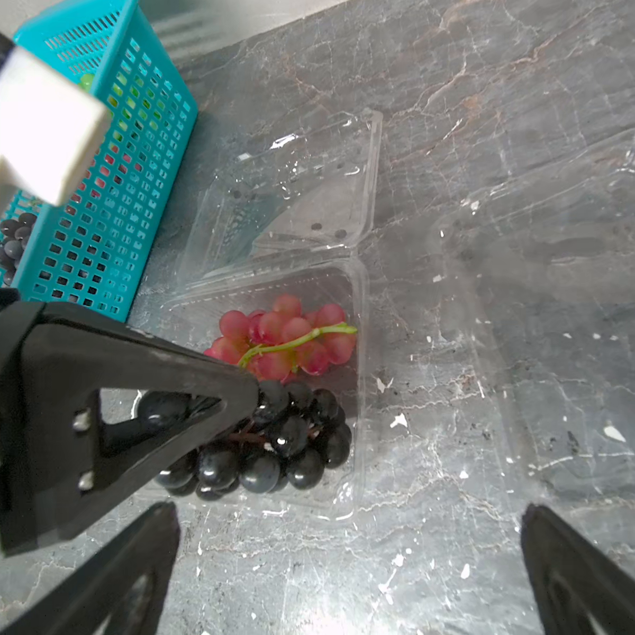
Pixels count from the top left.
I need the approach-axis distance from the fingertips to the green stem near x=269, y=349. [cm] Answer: Around 10.9 centimetres to go.
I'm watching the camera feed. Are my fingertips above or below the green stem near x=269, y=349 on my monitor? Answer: The fingertips appear below the green stem near x=269, y=349 in the shot.
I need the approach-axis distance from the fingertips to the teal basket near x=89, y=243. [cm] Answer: Around 23.8 centimetres to go.
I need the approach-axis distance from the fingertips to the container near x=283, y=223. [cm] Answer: Around 24.4 centimetres to go.
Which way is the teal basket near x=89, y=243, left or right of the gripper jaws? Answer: Easy: left.
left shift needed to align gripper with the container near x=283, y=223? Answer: yes
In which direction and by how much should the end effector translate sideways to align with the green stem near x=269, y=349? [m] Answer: My estimate is 0.049 metres to the left.
